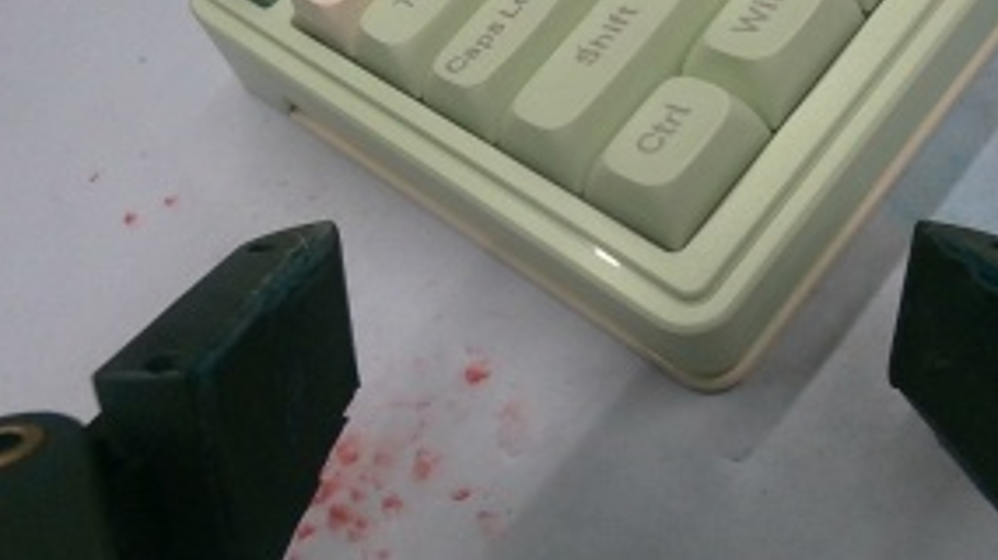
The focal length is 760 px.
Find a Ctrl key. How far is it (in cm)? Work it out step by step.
Pixel: (677, 138)
Edges: (628, 216), (727, 93)
Apparent size = sqrt((727 - 628)**2 + (216 - 93)**2) = 158 px
True size ~ 2.1 cm
Depth = focal length * true size / apparent size = 760 * 2.1 / 158 = 10.1 cm
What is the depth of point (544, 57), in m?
0.121
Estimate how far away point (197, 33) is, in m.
0.208
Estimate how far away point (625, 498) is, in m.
0.116
